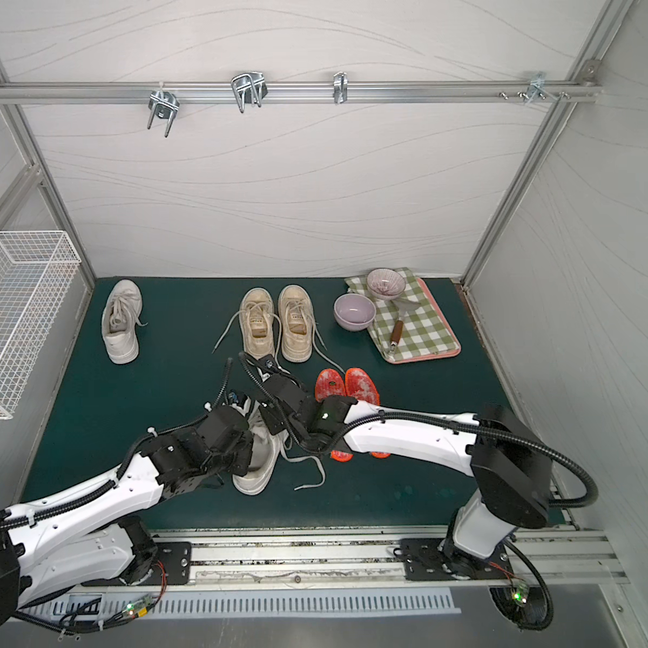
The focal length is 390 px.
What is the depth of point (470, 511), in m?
0.579
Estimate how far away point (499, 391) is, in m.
1.003
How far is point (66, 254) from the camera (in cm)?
77.4
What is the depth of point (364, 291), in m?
1.188
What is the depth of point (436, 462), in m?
0.507
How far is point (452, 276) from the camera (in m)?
1.253
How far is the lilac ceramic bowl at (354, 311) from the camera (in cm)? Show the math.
Opposite edges: (331, 311), (376, 311)
Real size ≈ 12.5 cm
Apparent size = 376 − 331 = 45 px
Distance = focal length × real size ÷ apparent size = 390 × 12.5 ÷ 45 = 108.3 cm
